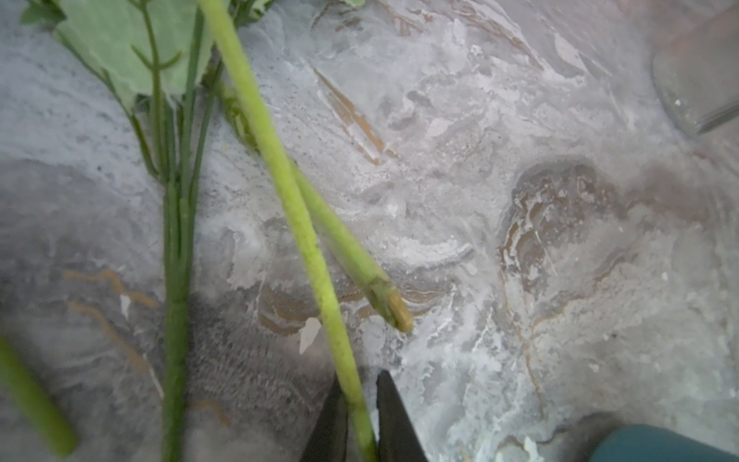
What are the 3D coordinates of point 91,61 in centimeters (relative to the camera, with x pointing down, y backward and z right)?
(-5.8, -9.0, -9.4)

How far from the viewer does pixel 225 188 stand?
10.3 cm

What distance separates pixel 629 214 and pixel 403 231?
172mm

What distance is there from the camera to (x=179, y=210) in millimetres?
94

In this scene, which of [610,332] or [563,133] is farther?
[563,133]

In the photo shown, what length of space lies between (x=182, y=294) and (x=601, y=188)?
9.57 inches

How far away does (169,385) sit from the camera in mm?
85

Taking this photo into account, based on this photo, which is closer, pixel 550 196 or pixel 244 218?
pixel 244 218

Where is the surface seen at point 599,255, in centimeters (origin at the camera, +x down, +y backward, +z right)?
(1.0, -16.0, 14.8)

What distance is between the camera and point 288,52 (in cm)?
12.2

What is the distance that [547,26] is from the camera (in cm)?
18.8

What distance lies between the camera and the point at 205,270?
95mm

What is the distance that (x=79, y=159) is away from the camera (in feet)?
0.30

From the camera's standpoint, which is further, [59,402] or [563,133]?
[563,133]

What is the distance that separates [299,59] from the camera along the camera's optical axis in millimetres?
123

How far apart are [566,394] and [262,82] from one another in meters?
0.21

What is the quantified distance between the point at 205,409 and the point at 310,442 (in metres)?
0.05
